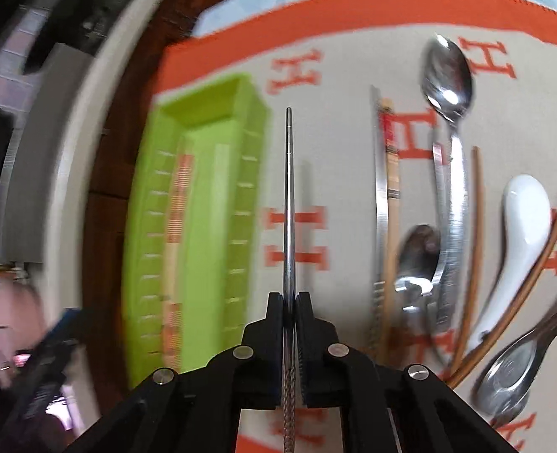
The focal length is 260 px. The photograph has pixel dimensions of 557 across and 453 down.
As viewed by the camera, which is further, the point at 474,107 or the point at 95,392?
the point at 95,392

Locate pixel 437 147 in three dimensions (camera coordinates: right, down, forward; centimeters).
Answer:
(10.3, -5.3, 13.9)

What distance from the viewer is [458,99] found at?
0.124 metres

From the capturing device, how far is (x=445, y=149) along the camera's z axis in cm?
13.6

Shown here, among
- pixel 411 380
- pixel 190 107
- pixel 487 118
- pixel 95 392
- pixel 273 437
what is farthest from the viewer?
pixel 95 392

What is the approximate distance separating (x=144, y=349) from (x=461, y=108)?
0.331 m

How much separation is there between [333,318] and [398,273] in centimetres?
5.1

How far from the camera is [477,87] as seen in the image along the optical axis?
0.124m

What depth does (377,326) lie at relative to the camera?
5.68 inches

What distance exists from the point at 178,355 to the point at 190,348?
0.019 meters

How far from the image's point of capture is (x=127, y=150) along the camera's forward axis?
35.0cm

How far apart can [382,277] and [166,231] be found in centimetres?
19.3

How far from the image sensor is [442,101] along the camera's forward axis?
135mm

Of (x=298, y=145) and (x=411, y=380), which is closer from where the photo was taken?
(x=411, y=380)

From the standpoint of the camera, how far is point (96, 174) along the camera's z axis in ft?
0.994

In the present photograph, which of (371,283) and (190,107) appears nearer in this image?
(371,283)

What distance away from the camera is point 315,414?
0.501 feet

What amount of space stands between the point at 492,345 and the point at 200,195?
0.836ft

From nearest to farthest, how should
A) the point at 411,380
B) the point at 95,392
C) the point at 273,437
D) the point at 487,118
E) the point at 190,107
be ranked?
the point at 411,380 < the point at 487,118 < the point at 273,437 < the point at 190,107 < the point at 95,392

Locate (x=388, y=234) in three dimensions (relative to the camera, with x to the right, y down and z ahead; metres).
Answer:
(0.068, 0.005, 0.149)

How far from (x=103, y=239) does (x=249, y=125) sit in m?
0.293

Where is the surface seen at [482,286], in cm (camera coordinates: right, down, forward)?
(12.2, 3.4, 11.6)

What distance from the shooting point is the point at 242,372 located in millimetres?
72
